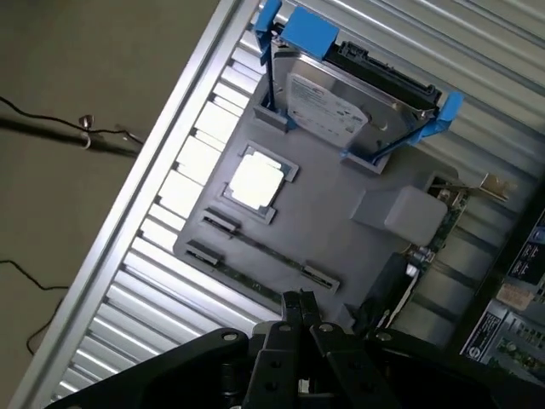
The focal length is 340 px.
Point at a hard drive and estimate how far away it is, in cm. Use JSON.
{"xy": [354, 106], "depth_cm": 20.7}
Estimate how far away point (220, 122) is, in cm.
33.9
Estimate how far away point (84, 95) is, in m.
1.221
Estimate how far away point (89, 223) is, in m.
1.228
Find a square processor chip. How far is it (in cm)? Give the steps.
Location: (255, 181)
Endpoints: (243, 204), (267, 158)
Size in pixels = sqrt((267 - 243)^2 + (204 - 158)^2) = 52 px
Real size: about 4.9 cm
Distance = focal length * real size / size in pixels = 340 * 4.9 / 52 = 32.0 cm
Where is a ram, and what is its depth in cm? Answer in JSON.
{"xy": [269, 250], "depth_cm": 32.9}
